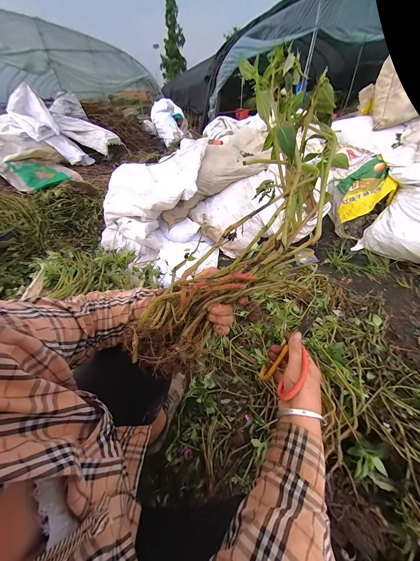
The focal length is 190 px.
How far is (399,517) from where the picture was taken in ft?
1.216

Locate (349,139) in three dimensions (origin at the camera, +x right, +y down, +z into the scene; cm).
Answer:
(107.3, -108.3, 142.5)

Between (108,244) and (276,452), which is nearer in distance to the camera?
(276,452)

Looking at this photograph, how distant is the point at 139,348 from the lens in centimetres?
28.1

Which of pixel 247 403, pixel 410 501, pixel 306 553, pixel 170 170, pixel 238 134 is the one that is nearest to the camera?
pixel 306 553

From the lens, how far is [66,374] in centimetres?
23.7

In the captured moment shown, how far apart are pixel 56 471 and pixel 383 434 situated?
62.7 centimetres

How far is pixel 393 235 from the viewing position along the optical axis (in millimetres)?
961

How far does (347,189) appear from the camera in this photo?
1.220 meters

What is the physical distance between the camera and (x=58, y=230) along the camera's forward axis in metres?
1.555

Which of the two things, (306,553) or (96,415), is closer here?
(306,553)

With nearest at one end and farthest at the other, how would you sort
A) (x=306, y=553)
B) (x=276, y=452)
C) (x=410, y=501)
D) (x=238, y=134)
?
(x=306, y=553) < (x=276, y=452) < (x=410, y=501) < (x=238, y=134)

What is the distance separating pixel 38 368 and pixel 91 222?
1.734 m

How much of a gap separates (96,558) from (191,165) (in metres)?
1.314

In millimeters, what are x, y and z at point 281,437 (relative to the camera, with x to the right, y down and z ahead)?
(94, 204, 242)

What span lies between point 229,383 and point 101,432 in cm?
53.8

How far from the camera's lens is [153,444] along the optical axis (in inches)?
21.06

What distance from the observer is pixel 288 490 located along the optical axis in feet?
0.652

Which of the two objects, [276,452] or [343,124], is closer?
[276,452]

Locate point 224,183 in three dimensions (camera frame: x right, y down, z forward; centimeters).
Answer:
(9.3, -60.2, 115.6)

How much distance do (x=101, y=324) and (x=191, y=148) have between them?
1.257m

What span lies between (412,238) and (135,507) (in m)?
1.364

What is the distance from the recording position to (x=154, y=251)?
1136 mm
